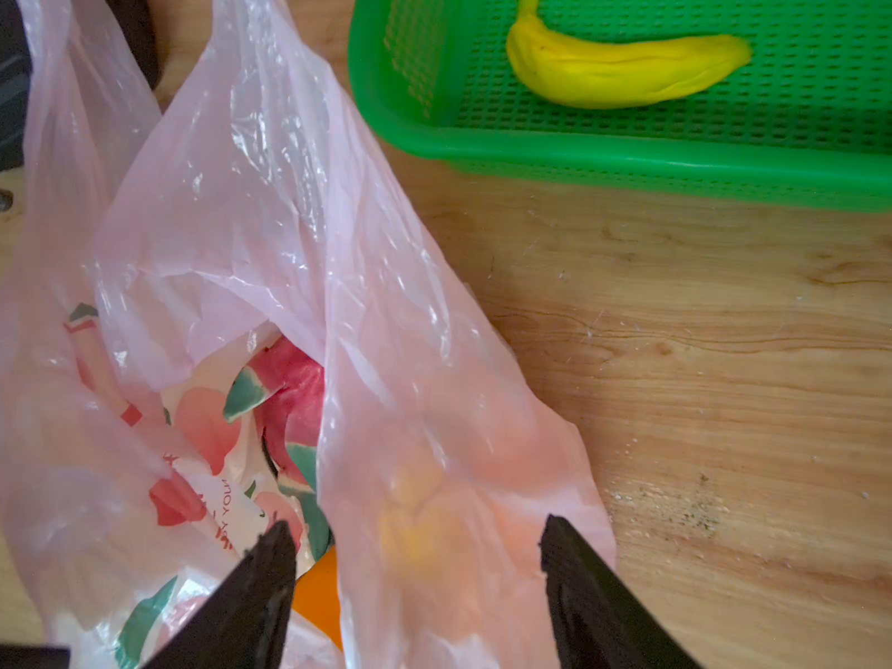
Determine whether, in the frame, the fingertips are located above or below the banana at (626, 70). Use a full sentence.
The fingertips appear below the banana at (626, 70) in the frame.

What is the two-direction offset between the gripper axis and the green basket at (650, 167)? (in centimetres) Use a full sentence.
The horizontal and vertical correction to target the green basket at (650, 167) is 11 centimetres to the right and 7 centimetres up.

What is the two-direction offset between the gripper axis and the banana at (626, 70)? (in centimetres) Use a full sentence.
The horizontal and vertical correction to target the banana at (626, 70) is 13 centimetres to the right and 12 centimetres up.

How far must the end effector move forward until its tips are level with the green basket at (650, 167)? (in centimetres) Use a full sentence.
Along the gripper's pointing direction, the green basket at (650, 167) lies ahead of the fingertips by 13 centimetres.

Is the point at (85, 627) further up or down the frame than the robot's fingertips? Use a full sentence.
In the frame, the point at (85, 627) appears further down.

